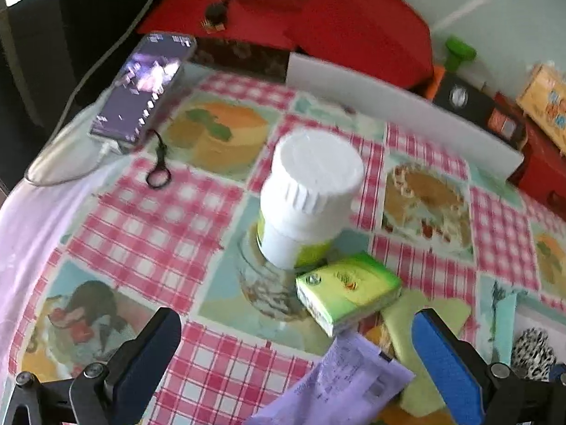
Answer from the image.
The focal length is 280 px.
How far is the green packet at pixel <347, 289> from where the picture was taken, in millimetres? 189 mm
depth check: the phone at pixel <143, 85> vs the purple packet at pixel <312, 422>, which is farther the phone
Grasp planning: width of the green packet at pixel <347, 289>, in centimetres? 6.5 cm
